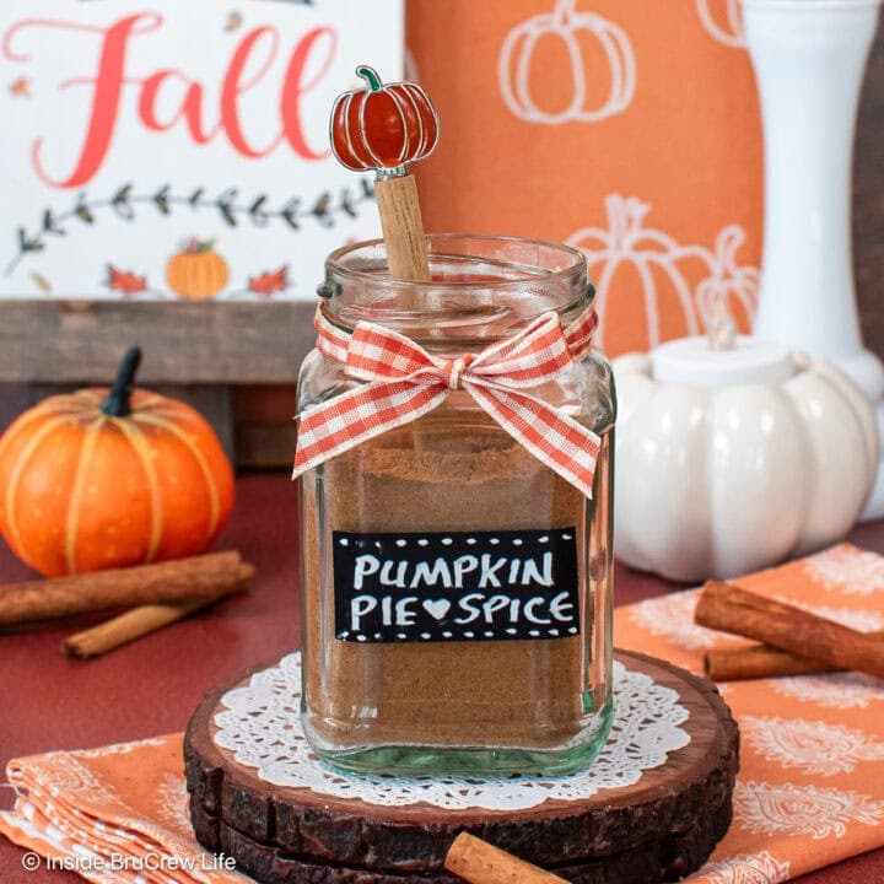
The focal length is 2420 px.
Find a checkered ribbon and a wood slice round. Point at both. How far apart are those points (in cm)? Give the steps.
Checkered ribbon: at (441, 376), depth: about 57.1 cm
Wood slice round: at (425, 833), depth: about 57.7 cm
Offset across the image: about 10.9 cm
Depth offset = 57.7 - 57.1 = 0.6 cm
Straight-line distance = sqrt(offset across the image^2 + depth offset^2) = sqrt(10.9^2 + 0.6^2) = 10.9 cm
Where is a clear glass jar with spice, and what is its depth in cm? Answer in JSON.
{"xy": [458, 512], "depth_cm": 57.9}
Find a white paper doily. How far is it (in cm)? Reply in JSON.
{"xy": [300, 767], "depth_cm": 60.6}
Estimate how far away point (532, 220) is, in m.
0.974
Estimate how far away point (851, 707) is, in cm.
71.8
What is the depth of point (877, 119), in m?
0.979
